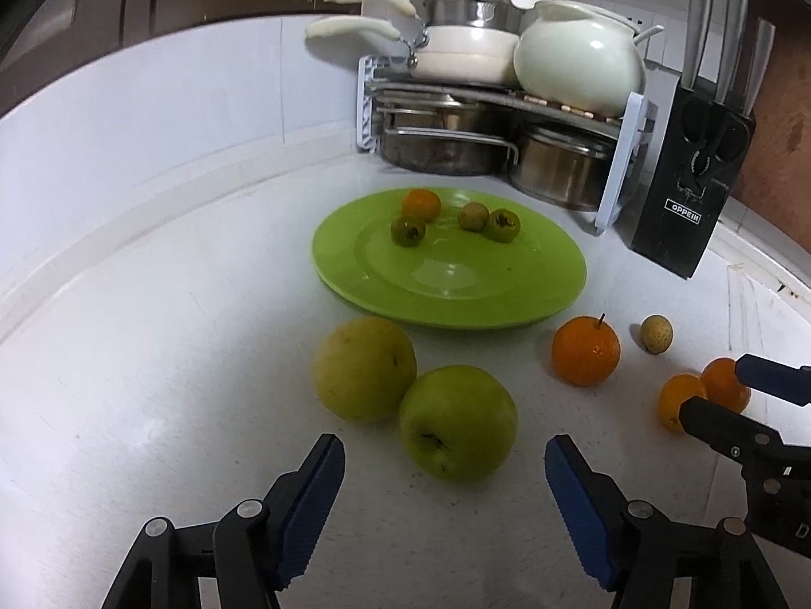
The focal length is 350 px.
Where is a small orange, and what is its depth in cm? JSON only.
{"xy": [586, 345], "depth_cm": 18.1}
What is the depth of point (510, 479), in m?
0.156
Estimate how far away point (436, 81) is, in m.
0.362
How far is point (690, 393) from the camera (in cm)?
16.7
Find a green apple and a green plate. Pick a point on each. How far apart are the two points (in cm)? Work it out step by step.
Green apple: at (459, 420), depth ≈ 12.7 cm
Green plate: at (456, 280), depth ≈ 25.5 cm
Difference across the image ≈ 7.6 cm
Depth difference = 25.5 - 12.7 = 12.8 cm
Straight-line distance = sqrt(difference across the image^2 + depth difference^2) = sqrt(7.6^2 + 12.8^2) = 14.9 cm
